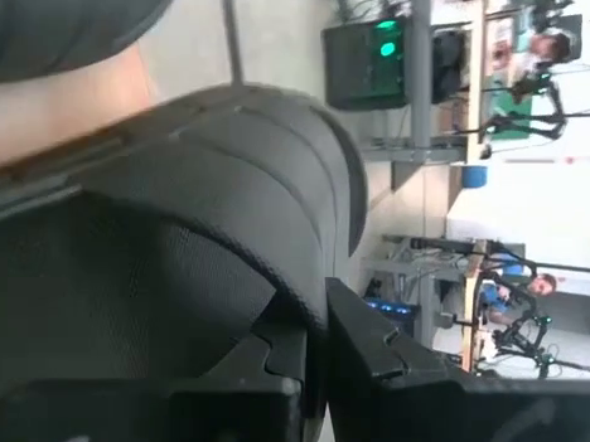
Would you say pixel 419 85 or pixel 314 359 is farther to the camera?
pixel 419 85

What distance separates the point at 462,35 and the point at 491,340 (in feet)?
7.405

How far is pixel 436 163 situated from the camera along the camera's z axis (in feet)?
8.831

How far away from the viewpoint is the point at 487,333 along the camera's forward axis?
328.3 centimetres

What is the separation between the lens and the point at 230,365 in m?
0.061

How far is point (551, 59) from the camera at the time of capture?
2866 millimetres

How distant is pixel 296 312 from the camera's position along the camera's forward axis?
0.081 metres

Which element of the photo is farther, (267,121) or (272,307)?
(267,121)

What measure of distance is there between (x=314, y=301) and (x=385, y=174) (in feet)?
12.252

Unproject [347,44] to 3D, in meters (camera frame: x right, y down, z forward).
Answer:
(0.309, -1.054, 2.474)

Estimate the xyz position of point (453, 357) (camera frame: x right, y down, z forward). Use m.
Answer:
(1.367, 1.182, 3.621)

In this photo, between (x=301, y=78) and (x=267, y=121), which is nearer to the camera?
(x=267, y=121)

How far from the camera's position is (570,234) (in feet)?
15.895

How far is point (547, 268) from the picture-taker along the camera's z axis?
3480 millimetres

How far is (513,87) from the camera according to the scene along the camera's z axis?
268.6 centimetres

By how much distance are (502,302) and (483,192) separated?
2.555 metres

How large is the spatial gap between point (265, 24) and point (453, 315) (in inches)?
97.74

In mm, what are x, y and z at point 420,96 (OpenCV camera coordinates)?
(753, -754, 2526)

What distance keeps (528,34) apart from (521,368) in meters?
2.400

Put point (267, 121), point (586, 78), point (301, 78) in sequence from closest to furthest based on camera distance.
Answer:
point (267, 121) → point (301, 78) → point (586, 78)

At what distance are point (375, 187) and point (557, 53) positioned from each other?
1524mm

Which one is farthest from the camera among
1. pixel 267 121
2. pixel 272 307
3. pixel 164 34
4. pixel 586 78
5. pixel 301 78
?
pixel 586 78

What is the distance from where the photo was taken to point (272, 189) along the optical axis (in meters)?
0.101
